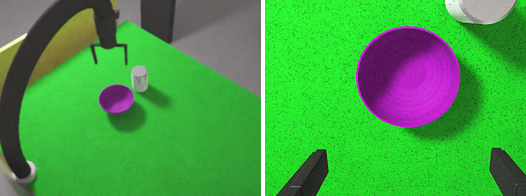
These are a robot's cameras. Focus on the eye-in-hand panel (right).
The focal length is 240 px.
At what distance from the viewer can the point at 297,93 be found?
441mm

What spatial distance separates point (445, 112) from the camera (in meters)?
0.44

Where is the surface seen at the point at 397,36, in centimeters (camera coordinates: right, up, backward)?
(0.4, 9.5, -37.5)

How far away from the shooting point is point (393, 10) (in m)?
0.39

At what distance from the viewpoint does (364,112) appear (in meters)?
0.45

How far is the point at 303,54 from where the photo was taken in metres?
0.42

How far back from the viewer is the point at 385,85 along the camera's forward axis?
41.9cm

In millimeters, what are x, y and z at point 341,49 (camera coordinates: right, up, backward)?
(-90, 83, -411)

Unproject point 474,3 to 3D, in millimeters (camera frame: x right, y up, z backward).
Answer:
(93, 111, -275)

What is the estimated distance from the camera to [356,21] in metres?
0.40

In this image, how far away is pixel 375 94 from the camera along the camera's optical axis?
1.326ft

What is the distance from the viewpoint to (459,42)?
396mm
